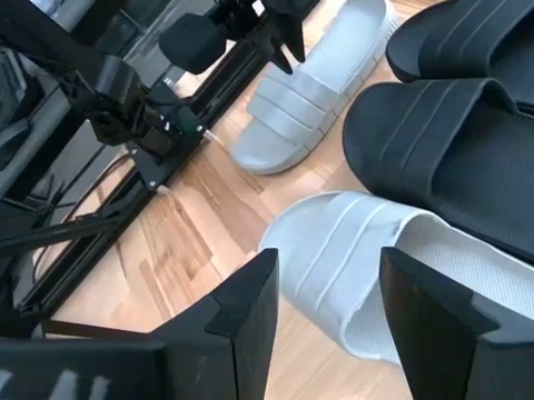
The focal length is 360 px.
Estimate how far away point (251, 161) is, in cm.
42.7
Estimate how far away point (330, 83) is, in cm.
39.4
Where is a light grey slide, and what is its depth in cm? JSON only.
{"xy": [298, 100], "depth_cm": 38.7}
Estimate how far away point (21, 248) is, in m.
0.482
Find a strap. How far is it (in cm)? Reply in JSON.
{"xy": [442, 99], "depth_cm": 23.2}
